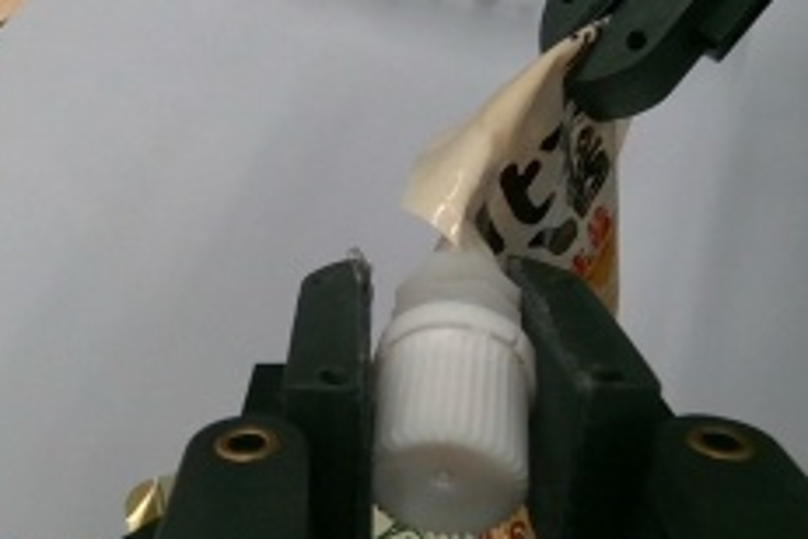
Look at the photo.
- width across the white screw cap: 1.8 cm.
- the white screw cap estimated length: 3.5 cm.
